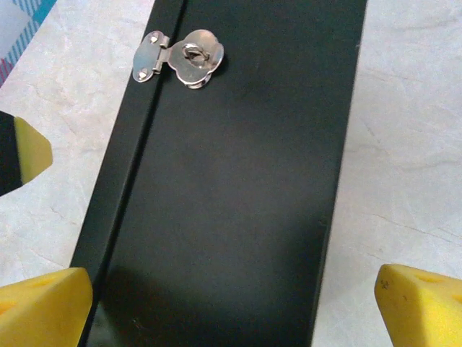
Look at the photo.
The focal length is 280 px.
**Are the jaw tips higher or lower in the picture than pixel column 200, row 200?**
lower

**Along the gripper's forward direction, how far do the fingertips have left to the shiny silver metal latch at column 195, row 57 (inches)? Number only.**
2.2

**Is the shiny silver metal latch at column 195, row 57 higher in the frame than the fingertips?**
yep

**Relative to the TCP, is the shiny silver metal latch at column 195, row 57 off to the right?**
nope

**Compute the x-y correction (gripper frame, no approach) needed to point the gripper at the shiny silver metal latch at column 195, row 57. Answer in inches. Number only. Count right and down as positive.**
(-0.6, -2.5)

